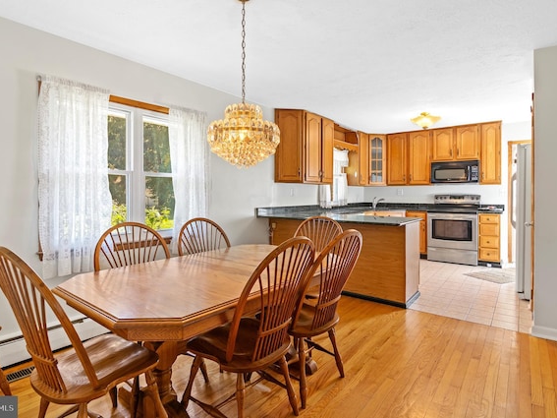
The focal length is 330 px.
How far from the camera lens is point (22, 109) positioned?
2.20 metres

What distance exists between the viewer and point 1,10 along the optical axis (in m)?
2.02

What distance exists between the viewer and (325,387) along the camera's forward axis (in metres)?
1.98

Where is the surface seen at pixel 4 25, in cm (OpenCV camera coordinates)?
(-183, -123, 211)

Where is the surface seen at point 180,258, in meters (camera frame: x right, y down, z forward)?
(-0.69, 0.34, 2.27)

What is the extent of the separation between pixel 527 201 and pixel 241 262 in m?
3.21

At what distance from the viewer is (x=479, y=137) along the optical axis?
17.9ft

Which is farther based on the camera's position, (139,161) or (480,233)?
(480,233)

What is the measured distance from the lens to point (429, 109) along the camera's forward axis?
4.52m

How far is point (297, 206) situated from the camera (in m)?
4.97

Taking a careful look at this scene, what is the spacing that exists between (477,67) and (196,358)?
3325 millimetres

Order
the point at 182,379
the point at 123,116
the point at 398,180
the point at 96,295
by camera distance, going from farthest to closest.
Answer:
the point at 398,180
the point at 123,116
the point at 182,379
the point at 96,295

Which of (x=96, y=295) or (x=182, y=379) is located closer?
(x=96, y=295)

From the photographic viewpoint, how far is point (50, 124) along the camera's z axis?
2280mm

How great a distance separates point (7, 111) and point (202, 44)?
4.72ft

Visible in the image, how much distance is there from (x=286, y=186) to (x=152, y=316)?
3.66 meters

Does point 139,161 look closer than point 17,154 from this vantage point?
No

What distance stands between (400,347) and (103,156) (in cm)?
275

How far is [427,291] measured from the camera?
3.99 metres

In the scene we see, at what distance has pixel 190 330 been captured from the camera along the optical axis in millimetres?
1226

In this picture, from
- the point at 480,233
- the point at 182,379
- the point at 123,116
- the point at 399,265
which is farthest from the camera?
the point at 480,233

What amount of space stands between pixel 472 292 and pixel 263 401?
317 cm

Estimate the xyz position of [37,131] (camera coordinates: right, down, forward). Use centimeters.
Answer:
(-171, -55, 225)
